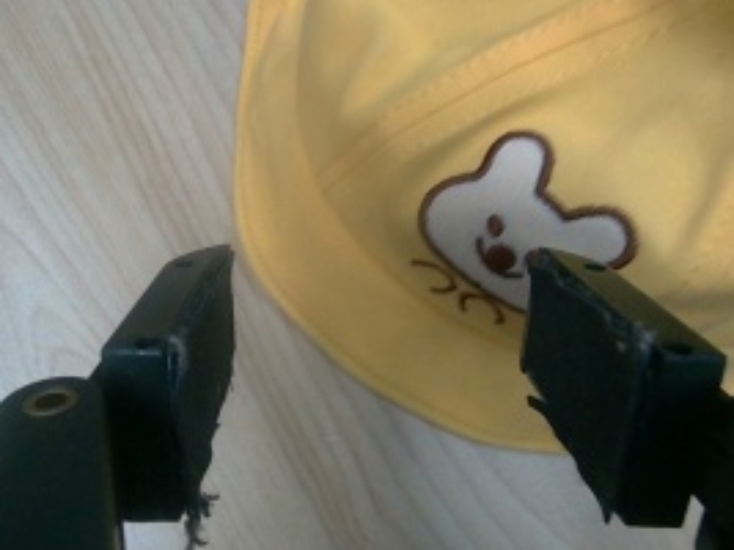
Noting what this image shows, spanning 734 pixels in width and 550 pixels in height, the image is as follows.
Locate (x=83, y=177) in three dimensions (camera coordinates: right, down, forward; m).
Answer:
(-0.096, -0.033, 0.196)

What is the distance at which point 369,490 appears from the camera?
0.646ft

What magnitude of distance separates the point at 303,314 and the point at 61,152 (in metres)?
0.100

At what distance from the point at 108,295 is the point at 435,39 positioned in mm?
127

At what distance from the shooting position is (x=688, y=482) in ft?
0.250

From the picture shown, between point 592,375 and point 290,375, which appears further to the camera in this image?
point 290,375

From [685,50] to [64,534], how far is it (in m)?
0.138

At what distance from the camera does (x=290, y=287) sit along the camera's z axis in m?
0.195

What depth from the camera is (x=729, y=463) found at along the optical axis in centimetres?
6.8

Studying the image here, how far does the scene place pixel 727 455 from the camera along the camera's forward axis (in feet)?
0.228

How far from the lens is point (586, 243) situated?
134mm

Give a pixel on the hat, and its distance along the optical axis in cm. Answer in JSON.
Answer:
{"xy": [564, 103], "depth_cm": 13.5}

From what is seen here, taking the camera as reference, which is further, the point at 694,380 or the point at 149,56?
the point at 149,56

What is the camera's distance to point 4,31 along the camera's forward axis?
19.9 cm

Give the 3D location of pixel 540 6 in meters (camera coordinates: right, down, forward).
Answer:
(0.039, -0.060, 0.136)

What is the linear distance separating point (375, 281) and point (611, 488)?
0.111m

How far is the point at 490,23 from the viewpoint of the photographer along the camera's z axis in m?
0.140

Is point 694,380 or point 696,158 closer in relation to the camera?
point 694,380
